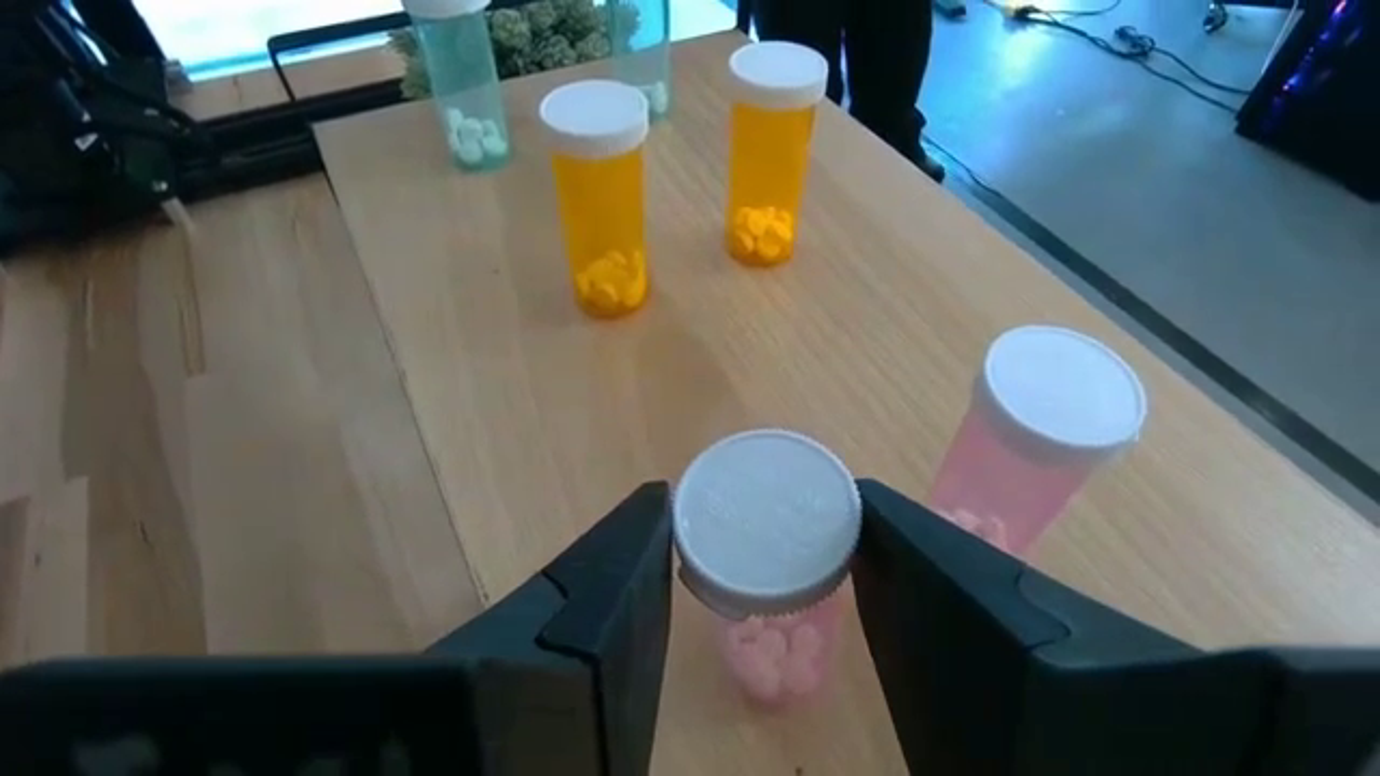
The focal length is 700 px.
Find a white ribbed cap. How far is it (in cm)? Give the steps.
Pixel: (779, 67)
Edges: (732, 75), (826, 75)
Size in pixels = 826 − 732 = 94 px
Real size ≈ 2.5 cm
Depth = focal length × real size / size in pixels = 700 × 2.5 / 94 = 18.6 cm
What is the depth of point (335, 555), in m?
0.32
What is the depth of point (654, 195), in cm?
24.8
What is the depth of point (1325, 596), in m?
0.16
